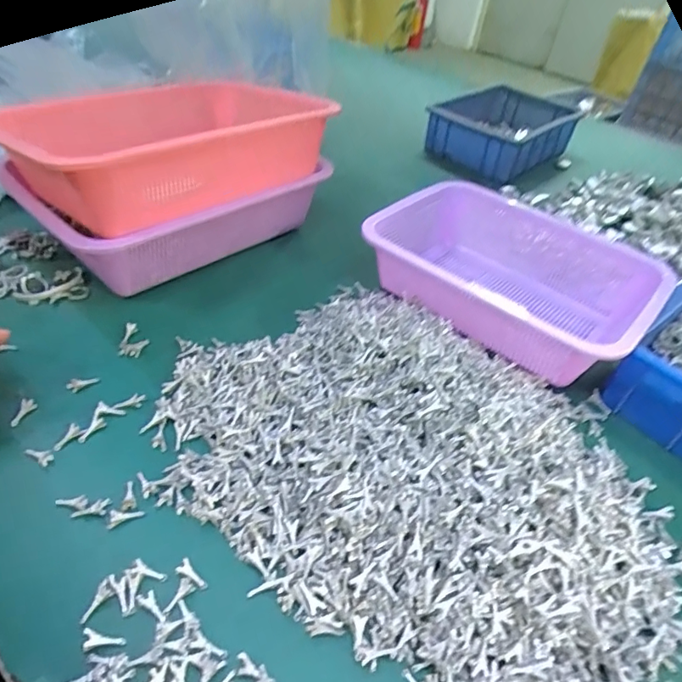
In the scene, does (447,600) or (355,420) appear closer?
(447,600)

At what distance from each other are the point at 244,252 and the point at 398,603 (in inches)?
15.55

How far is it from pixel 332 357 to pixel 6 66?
45.4 cm

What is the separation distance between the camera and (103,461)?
34.5 centimetres

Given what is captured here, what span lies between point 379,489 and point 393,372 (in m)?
0.094

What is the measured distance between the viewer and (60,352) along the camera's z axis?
0.416 meters

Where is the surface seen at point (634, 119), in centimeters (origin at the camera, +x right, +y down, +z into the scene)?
(142.6, -107.9, 237.6)

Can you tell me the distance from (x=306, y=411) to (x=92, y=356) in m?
0.196

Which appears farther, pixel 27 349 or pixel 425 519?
pixel 27 349

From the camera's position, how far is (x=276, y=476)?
1.113 feet

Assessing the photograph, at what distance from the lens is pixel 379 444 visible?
343 millimetres

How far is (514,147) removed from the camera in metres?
0.736

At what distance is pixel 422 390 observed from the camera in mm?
355

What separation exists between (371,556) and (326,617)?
0.042m

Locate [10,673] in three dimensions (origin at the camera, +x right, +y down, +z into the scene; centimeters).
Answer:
(-17.0, 17.1, 25.1)

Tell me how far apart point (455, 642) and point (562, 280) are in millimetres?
437

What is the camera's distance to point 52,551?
0.300 m

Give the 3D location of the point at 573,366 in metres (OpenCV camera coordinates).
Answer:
(0.195, 0.022, 0.408)

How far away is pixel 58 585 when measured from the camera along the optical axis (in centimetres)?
28.4

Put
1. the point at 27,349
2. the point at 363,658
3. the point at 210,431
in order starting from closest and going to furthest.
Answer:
the point at 363,658, the point at 210,431, the point at 27,349

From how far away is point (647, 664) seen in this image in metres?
0.277

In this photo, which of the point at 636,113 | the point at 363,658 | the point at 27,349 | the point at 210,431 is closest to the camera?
the point at 363,658

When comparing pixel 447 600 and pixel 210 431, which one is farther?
pixel 210 431
